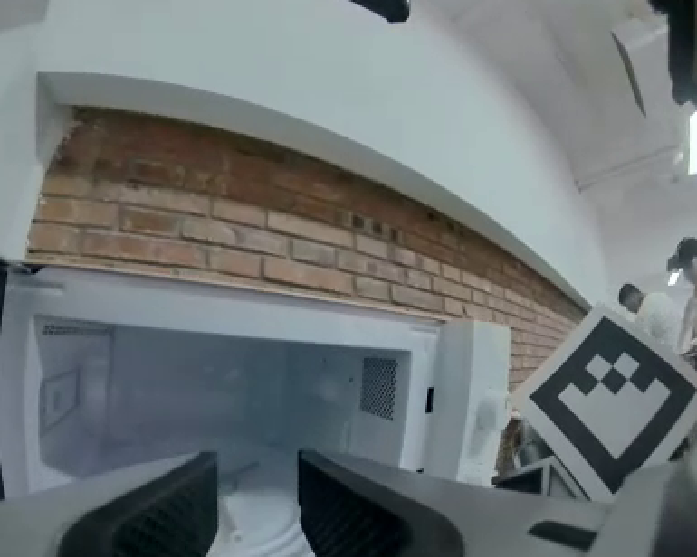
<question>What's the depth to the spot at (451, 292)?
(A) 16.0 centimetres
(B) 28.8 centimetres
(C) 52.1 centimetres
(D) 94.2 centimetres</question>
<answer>D</answer>
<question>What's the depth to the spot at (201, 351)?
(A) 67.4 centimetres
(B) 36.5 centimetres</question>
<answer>B</answer>
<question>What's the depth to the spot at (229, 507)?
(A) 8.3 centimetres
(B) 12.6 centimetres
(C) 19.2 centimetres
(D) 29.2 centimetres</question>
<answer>C</answer>
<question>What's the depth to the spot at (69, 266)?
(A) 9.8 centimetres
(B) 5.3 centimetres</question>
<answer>A</answer>
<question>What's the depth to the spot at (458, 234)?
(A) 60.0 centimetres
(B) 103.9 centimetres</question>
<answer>B</answer>
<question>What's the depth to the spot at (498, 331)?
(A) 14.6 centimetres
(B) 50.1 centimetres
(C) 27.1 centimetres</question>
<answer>C</answer>
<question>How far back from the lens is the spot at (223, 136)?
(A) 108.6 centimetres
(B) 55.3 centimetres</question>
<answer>B</answer>
